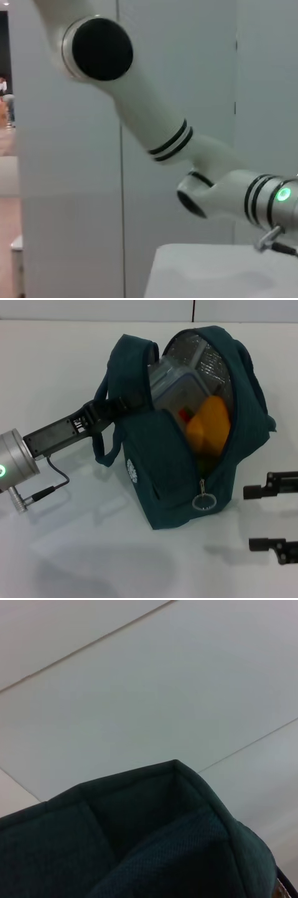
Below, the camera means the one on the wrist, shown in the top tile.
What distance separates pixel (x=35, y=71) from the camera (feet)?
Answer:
4.7
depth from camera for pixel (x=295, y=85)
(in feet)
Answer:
4.2
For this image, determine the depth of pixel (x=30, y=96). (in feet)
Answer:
4.7
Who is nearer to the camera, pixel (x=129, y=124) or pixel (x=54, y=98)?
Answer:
pixel (x=129, y=124)
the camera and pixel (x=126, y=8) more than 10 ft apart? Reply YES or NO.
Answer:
NO
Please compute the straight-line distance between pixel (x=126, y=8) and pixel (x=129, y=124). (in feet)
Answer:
3.4
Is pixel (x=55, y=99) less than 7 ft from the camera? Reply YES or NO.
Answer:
YES
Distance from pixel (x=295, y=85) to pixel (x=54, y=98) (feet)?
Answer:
2.3
